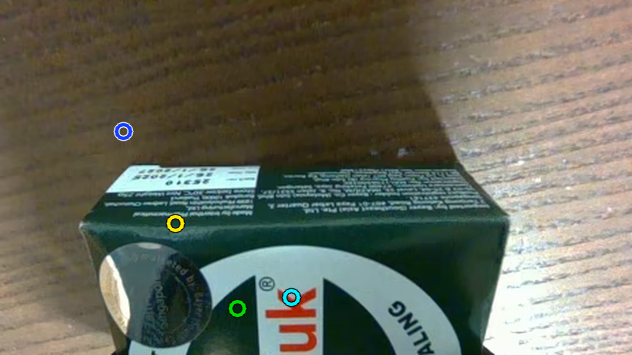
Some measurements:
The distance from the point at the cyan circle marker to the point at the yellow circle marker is two centimetres.
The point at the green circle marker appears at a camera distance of six centimetres.
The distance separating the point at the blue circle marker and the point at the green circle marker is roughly four centimetres.
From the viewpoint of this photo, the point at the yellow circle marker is six centimetres away.
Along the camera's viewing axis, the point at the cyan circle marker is six centimetres out.
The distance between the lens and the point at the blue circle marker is eight centimetres.
